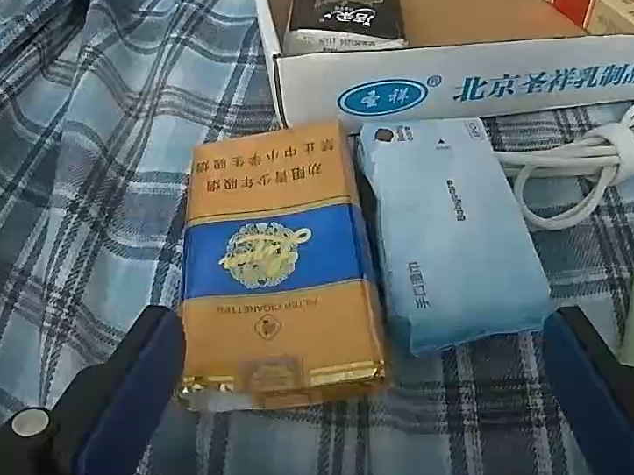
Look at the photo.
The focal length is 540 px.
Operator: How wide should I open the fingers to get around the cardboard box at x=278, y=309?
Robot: 5.3 cm.
